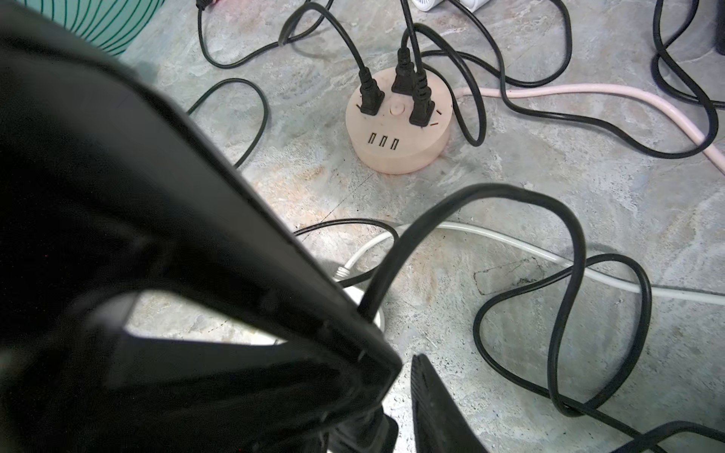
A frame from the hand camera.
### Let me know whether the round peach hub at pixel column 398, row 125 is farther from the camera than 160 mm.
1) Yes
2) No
1)

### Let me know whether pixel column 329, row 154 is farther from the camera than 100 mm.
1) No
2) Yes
2)

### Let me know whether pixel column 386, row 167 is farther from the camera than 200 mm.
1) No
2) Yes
2)

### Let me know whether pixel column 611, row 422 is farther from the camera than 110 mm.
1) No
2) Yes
2)

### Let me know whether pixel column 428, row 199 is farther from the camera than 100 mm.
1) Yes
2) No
1)

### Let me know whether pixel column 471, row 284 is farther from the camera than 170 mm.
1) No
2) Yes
2)

